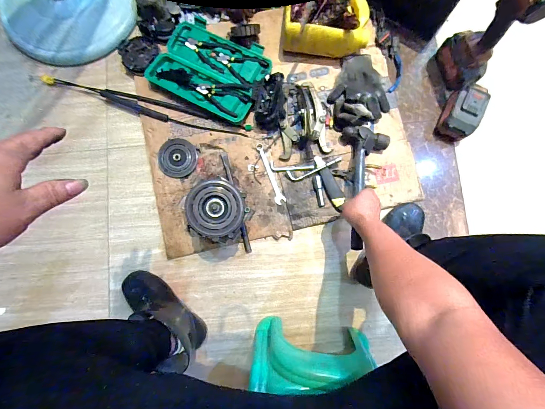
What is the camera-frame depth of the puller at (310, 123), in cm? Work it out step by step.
Edges: (285, 84), (329, 154)
Actual size parallel to the image plane ≈ 20.8 cm
Size in the image = √((329 - 285)² + (154 - 84)²) = 83 px
Focal length ≈ 260 px
Distance = focal length · actual size / size in the image = 260 · 20.8 / 83 = 65.2 cm
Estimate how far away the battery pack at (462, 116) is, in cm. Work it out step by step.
Edges: (475, 84), (452, 141)
Actual size parallel to the image plane ≈ 15.9 cm
Size in the image = √((475 - 452)² + (141 - 84)²) = 61 px
Distance = focal length · actual size / size in the image = 260 · 15.9 / 61 = 67.8 cm
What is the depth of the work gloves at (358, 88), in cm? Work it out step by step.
Edges: (352, 56), (373, 123)
Actual size parallel to the image plane ≈ 18.5 cm
Size in the image = √((373 - 352)² + (123 - 56)²) = 70 px
Distance = focal length · actual size / size in the image = 260 · 18.5 / 70 = 68.7 cm
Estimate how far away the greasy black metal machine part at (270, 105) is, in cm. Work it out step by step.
Edges: (272, 73), (270, 131)
Actual size parallel to the image plane ≈ 14.7 cm
Size in the image = √((272 - 270)² + (131 - 73)²) = 58 px
Distance = focal length · actual size / size in the image = 260 · 14.7 / 58 = 65.9 cm
